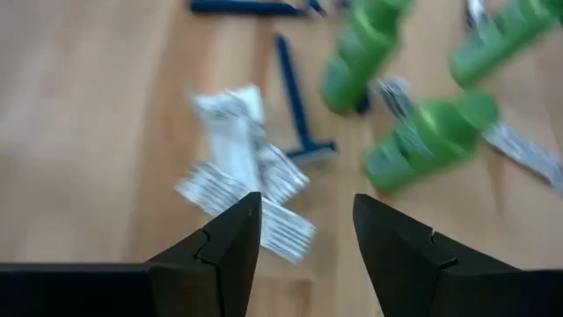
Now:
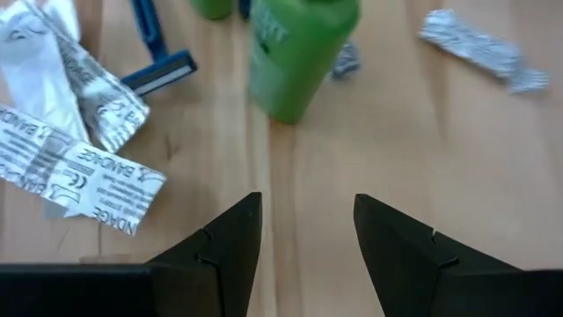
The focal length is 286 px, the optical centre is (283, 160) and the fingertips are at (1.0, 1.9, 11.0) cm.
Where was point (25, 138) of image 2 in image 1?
[221, 186]
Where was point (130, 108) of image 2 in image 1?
[290, 174]
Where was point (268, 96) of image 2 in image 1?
[386, 177]
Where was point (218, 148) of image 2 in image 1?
[340, 206]
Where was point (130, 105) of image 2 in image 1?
[291, 172]
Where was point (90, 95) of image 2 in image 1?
[264, 161]
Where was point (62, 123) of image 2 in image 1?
[244, 178]
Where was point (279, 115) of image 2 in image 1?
[384, 189]
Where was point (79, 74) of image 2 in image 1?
[258, 146]
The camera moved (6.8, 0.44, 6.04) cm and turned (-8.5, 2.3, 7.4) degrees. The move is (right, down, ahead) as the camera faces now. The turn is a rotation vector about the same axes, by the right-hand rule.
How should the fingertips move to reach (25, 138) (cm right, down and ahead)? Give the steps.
In image 1: (221, 186)
Lens distortion: small
With the camera's turn undone = (221, 186) rotated by (8.5, -2.3, -7.4) degrees = (210, 152)
Disparity in x = 210 − 25 = 185 px
Pixels from centre = 210 − 283 = -73 px
Depth = (focal length × move right − pixels from centre × move ahead) ÷ disparity = (286 × 6.8 − (-73) × 6.04) ÷ 185 = (1944.8 − (-440.92)) ÷ 185 = 2385.72 ÷ 185 = 12.9 cm
Right of the camera ≈ -11.8 cm
Down from the camera ≈ -1.0 cm
From the fingertips = (right, down, depth) − fingertips = (-11.8, -1.0, 12.9) − (1.0, 1.9, 11.0) = (-12.8, -2.9, 1.9) cm
Would the fingertips close on that exact spot? no
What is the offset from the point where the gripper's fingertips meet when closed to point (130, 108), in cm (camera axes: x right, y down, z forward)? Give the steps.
In image 1: (290, 174)
Lens distortion: small
With the camera's turn undone = (290, 174) rotated by (8.5, -2.3, -7.4) degrees = (278, 131)
Disparity in x = 278 − 130 = 148 px
Pixels from centre = 278 − 283 = -5 px
Depth = (focal length × move right − pixels from centre × move ahead) ÷ disparity = (286 × 6.8 − (-5) × 6.04) ÷ 148 = (1944.8 − (-30.2)) ÷ 148 = 1975 ÷ 148 = 13.3 cm
Right of the camera = (x − centre x) × depth ÷ focal length = (130 − 283) × 13.3 ÷ 286 = -7.1 cm
Down from the camera = (y − centre y) × depth ÷ focal length = (108 − 160) × 13.3 ÷ 286 = -2.4 cm
From the fingertips = (right, down, depth) − fingertips = (-7.1, -2.4, 13.3) − (1.0, 1.9, 11.0) = (-8.1, -4.3, 2.3) cm
Would the fingertips close on that exact spot? no
